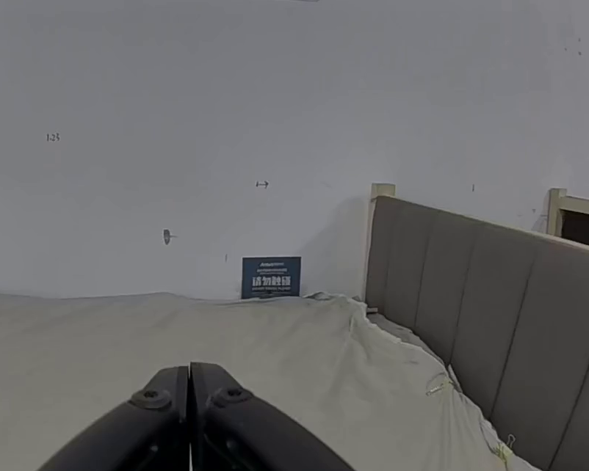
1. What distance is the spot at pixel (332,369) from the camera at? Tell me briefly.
The depth is 788 millimetres.
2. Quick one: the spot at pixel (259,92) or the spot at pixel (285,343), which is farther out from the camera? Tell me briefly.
It would be the spot at pixel (259,92).
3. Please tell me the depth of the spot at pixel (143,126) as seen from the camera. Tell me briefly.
1078 millimetres, roughly.
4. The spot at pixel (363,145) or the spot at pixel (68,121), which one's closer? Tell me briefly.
the spot at pixel (68,121)
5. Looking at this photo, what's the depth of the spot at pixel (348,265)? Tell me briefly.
The camera is 1308 millimetres from the spot at pixel (348,265).
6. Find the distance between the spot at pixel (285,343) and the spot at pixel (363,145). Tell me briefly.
~652 millimetres
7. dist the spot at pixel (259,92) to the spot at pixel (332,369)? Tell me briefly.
Estimated: 768 millimetres.
